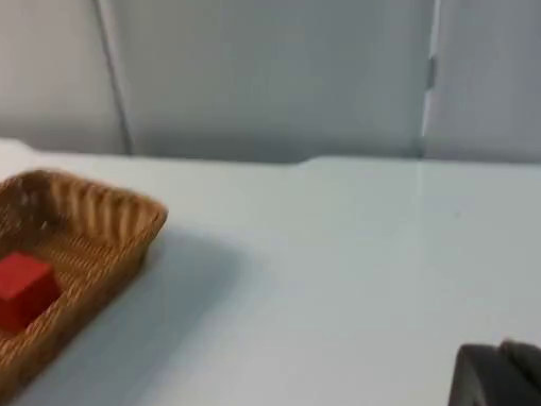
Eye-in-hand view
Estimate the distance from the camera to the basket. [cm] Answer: Estimated at 70.0 centimeters.
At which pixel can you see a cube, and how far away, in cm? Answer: (15, 288), 57.5 centimeters
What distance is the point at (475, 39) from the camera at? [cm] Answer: Its depth is about 75.6 centimeters.
